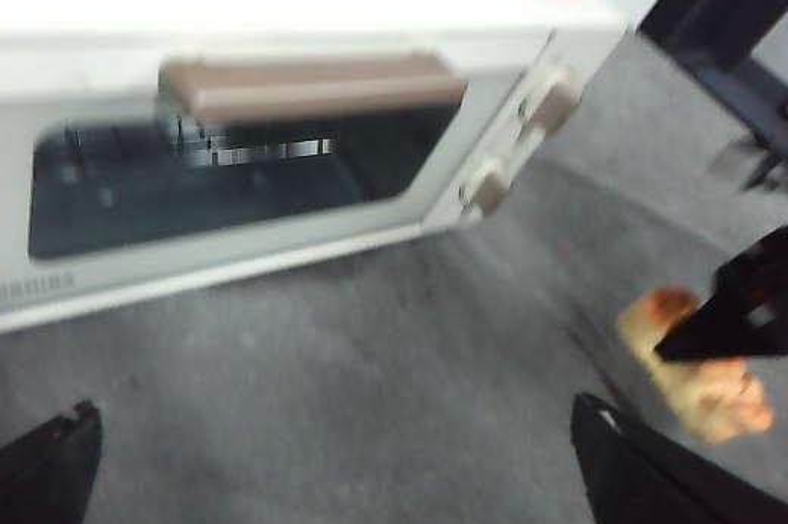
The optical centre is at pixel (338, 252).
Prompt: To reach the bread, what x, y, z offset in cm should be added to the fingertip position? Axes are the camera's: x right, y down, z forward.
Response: 23.6, 6.1, 31.1

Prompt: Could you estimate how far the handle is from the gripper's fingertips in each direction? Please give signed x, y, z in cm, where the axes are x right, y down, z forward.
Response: -1.1, -9.1, 13.5

